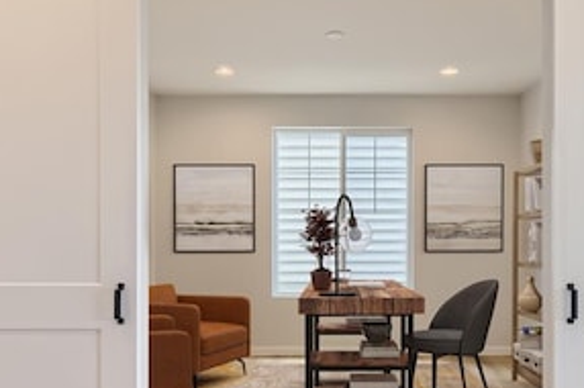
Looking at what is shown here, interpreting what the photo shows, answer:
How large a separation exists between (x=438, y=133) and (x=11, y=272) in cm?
485

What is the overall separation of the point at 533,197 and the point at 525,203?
257 millimetres

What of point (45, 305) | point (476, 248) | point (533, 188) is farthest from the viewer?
point (476, 248)

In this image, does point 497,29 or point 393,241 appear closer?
point 497,29

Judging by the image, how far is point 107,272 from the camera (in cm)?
255

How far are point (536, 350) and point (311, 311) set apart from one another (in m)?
2.47

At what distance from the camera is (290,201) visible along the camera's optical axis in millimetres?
6761

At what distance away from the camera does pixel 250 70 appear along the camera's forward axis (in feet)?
19.2

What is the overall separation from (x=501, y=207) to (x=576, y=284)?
167 inches

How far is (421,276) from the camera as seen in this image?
6.53 meters

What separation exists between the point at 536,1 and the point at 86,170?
2.92 m

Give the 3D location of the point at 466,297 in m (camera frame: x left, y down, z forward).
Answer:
(-1.42, 0.84, 5.13)

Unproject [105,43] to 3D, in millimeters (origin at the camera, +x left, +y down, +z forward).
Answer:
(699, -565, 2616)

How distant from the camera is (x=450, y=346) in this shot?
4515mm

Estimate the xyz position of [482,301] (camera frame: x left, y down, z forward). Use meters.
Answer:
(-1.42, 0.79, 4.68)

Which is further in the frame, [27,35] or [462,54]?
[462,54]

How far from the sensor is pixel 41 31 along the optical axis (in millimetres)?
2650

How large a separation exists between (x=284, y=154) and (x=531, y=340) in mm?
3053

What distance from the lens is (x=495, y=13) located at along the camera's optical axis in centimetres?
423

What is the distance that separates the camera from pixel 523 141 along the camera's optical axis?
21.1 ft

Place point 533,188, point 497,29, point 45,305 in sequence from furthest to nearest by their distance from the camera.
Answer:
1. point 533,188
2. point 497,29
3. point 45,305

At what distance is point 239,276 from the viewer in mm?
6736

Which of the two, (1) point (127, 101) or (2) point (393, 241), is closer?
(1) point (127, 101)
